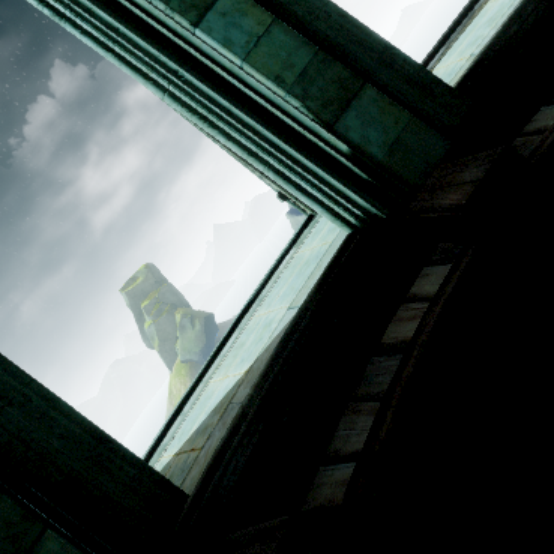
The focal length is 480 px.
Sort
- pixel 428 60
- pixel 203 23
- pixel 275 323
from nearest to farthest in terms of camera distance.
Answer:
pixel 203 23, pixel 275 323, pixel 428 60

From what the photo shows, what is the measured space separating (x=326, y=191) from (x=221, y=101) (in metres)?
1.08

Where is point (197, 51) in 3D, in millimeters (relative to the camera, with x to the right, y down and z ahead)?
(-581, -1654, 3290)

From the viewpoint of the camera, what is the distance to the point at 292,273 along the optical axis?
18.8 ft

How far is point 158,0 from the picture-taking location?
3.09 meters

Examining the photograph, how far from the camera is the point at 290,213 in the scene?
2669 inches

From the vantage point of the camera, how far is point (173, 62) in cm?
347

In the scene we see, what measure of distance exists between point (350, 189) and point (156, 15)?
6.38 ft

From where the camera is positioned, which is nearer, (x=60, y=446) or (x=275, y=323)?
(x=60, y=446)

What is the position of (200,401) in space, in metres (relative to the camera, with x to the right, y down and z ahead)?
(-0.90, 1.39, 5.76)

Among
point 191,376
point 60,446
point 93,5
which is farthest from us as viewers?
point 191,376

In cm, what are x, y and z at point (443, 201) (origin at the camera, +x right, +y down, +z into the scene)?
(107, -50, 316)

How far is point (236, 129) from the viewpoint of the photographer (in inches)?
143

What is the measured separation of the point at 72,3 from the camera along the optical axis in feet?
11.2

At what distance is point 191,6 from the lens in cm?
311

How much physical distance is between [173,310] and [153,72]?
232 ft

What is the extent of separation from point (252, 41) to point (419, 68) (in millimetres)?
1294

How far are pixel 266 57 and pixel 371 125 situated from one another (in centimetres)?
88

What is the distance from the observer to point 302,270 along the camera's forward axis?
519 centimetres

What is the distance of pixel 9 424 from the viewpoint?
2.69 m

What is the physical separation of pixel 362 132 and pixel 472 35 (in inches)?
114

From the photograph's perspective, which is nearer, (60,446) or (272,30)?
(60,446)

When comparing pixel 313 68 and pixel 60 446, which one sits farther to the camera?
pixel 313 68
